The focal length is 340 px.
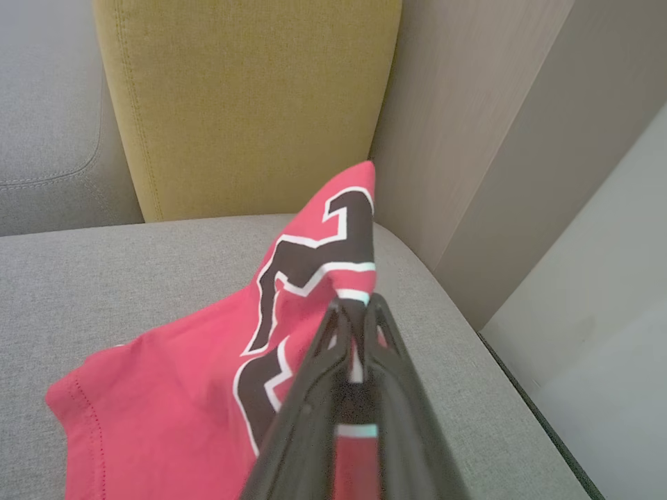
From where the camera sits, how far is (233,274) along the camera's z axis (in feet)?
1.00

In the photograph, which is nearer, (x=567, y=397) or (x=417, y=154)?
(x=417, y=154)

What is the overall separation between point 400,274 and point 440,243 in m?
0.09

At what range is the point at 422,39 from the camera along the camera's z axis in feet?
1.35

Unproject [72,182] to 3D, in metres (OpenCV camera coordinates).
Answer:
(-0.322, -0.082, 0.441)

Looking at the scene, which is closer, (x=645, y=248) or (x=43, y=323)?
(x=43, y=323)

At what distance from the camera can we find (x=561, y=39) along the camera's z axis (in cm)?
27.0

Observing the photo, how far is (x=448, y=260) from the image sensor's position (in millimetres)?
423

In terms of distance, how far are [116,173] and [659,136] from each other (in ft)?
2.27

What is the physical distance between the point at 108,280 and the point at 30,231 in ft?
0.78

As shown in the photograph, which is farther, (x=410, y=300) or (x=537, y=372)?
(x=537, y=372)

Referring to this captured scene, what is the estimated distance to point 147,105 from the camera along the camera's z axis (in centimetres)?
36.5

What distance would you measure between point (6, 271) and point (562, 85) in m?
0.48

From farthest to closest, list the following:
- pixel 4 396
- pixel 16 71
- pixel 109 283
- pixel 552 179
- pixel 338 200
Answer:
pixel 16 71 → pixel 552 179 → pixel 109 283 → pixel 4 396 → pixel 338 200

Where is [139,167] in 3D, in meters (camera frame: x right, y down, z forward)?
(-0.226, -0.096, 0.419)

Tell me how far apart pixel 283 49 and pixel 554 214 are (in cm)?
38.5

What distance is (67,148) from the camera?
1.523 feet

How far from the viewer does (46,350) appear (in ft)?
0.73

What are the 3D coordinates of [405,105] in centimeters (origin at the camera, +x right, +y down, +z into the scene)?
(9.3, -18.5, 45.0)

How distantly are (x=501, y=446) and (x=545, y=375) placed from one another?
1.293ft

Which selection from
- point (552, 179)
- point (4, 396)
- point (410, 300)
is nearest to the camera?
point (4, 396)

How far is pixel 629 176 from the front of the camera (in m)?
0.42

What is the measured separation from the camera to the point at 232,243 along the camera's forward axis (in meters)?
0.34
